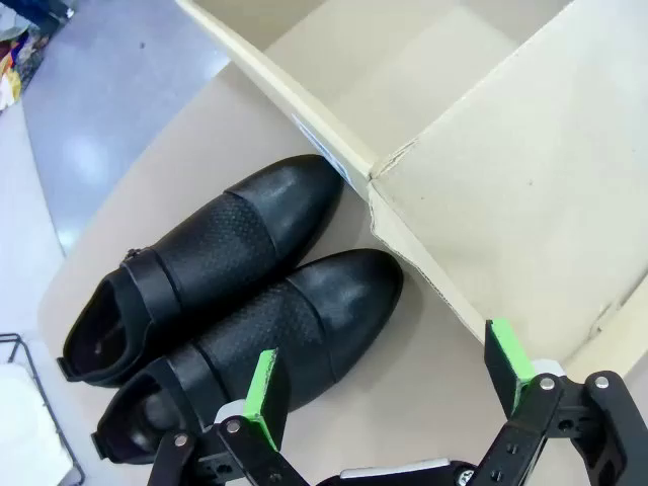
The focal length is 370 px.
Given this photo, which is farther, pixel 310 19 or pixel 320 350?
pixel 310 19

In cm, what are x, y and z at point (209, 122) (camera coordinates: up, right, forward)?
(12.4, -11.4, 33.3)

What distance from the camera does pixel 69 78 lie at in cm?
184.7

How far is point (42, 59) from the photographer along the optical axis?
2047 millimetres

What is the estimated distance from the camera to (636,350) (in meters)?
0.19

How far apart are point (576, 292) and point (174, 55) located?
191.2cm

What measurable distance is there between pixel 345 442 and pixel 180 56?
182.7cm

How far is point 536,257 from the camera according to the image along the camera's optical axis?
0.18 m

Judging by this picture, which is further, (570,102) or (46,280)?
(46,280)

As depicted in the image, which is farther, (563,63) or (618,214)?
(618,214)

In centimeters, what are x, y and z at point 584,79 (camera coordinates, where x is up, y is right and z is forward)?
(9.1, 13.9, 14.8)

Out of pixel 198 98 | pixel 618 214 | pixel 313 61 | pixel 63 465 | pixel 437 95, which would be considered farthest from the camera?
pixel 63 465

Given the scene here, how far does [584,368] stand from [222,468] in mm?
254

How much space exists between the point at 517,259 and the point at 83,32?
116.01 inches

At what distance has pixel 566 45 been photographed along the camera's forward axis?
142 mm

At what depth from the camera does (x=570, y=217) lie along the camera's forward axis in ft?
0.57

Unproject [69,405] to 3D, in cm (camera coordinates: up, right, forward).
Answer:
(-86.1, -141.3, 154.4)

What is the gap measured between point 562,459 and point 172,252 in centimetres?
35.1

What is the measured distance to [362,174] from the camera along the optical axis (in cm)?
16.4

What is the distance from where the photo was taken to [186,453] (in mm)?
83

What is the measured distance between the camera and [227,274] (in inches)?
9.72

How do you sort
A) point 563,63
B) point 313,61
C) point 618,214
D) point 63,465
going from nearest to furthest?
point 563,63, point 618,214, point 313,61, point 63,465

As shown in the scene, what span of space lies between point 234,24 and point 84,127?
2.02 meters
